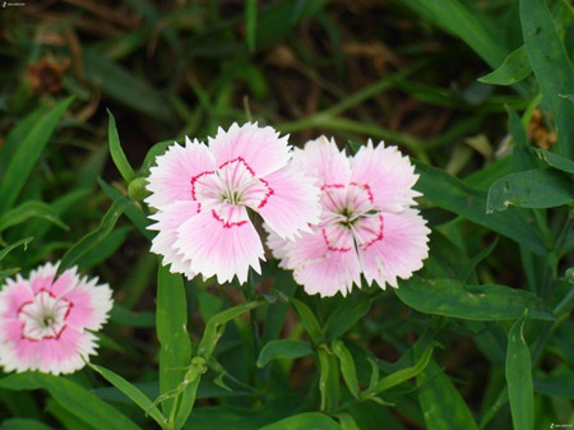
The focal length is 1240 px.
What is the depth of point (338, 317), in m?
0.29
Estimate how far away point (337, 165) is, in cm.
28.1
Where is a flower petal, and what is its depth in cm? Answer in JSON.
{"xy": [220, 245], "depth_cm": 25.9}
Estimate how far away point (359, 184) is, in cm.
28.2
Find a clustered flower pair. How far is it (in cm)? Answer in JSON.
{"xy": [291, 206], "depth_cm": 26.2}
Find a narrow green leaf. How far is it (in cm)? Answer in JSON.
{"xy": [470, 300], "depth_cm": 28.5}
